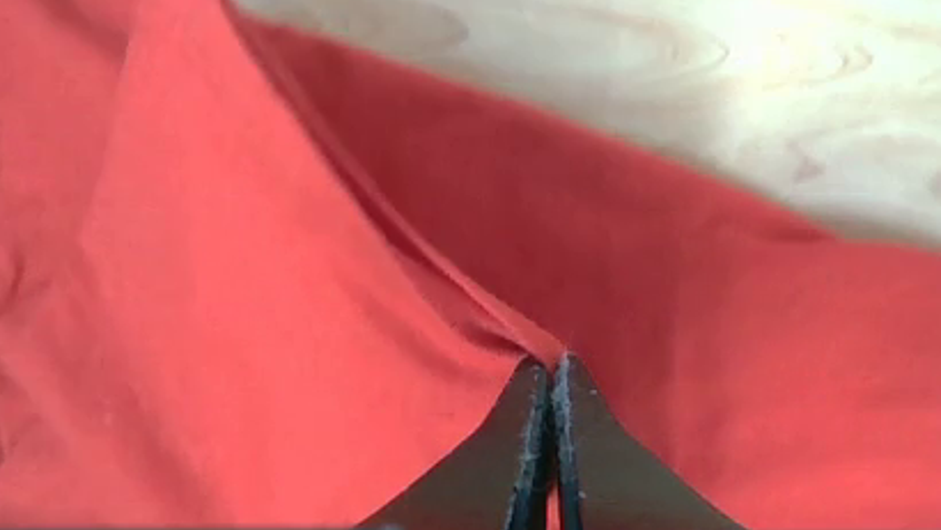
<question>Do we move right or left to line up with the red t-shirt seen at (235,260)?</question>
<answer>Left.</answer>
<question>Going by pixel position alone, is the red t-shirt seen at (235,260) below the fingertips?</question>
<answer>No.</answer>
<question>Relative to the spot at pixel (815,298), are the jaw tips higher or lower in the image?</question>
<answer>Lower.</answer>
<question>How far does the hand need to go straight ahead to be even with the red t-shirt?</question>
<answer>Around 2 inches.</answer>
